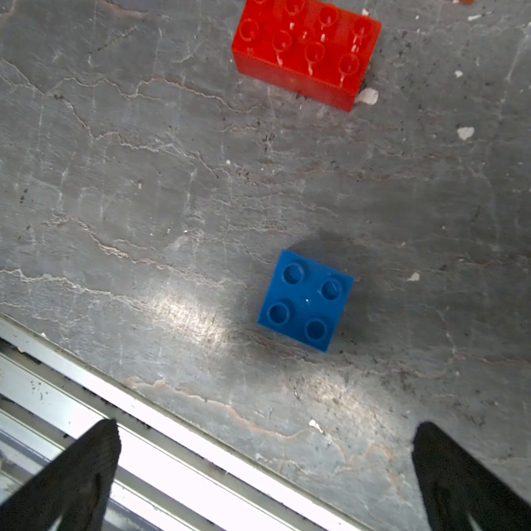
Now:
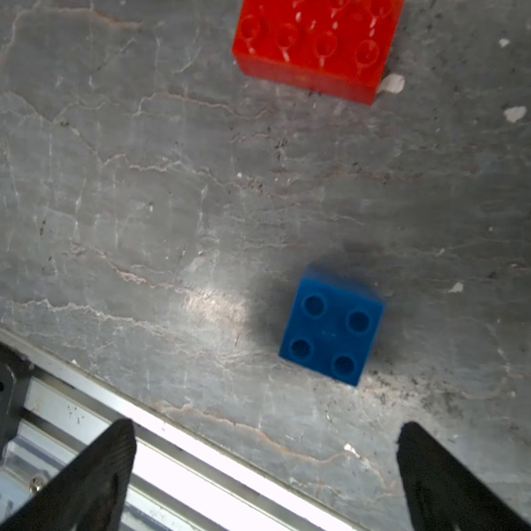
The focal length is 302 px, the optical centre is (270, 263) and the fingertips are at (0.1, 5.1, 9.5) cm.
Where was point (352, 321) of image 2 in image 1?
[325, 289]
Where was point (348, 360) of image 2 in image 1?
[320, 324]
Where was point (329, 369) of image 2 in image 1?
[302, 334]
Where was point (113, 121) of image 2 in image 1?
[108, 100]
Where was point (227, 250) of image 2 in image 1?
[211, 231]
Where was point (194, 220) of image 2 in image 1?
[181, 200]
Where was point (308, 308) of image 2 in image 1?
[287, 276]
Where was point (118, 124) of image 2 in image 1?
[114, 103]
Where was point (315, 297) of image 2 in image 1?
[294, 266]
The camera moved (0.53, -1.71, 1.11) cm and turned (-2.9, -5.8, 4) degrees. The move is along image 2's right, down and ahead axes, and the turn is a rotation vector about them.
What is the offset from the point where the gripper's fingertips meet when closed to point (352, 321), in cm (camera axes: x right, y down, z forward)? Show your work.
Same point in image 1: (325, 289)
Lens distortion: small
With the camera's turn undone = (325, 289) rotated by (2.9, 5.8, -4) degrees = (358, 269)
Shift in y = 269 - 321 = -52 px
Pixels from centre = 269 - 263 = 6 px
Depth = (focal length × move down - pixels from centre × move ahead) / shift = (302 × (-1.71) - 6 × 1.11) / (-52) = (-516.42 - 6.66) / (-52) = -523.08 / (-52) = 10.1 cm
Right of the camera = (x - centre x) × depth / focal length = (352 - 270) × 10.1 / 302 = 2.7 cm
Down from the camera = (y - centre y) × depth / focal length = (321 - 263) × 10.1 / 302 = 1.9 cm
From the fingertips = (right, down, depth) - fingertips = (2.7, 1.9, 10.1) - (0.1, 5.1, 9.5) = (2.6, -3.2, 0.6) cm
Between the fingers? no
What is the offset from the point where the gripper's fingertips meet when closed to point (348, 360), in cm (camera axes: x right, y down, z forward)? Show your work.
Same point in image 1: (320, 324)
Lens distortion: small
With the camera's turn undone = (320, 324) rotated by (2.9, 5.8, -4) degrees = (355, 305)
Shift in y = 305 - 360 = -55 px
Pixels from centre = 305 - 263 = 42 px
Depth = (focal length × move down - pixels from centre × move ahead) / shift = (302 × (-1.71) - 42 × 1.11) / (-55) = (-516.42 - 46.62) / (-55) = -563.04 / (-55) = 10.2 cm
Right of the camera ≈ 2.6 cm
Down from the camera ≈ 3.1 cm
From the fingertips = (right, down, depth) - fingertips = (2.6, 3.1, 10.2) - (0.1, 5.1, 9.5) = (2.5, -2.0, 0.7) cm
Between the fingers? no
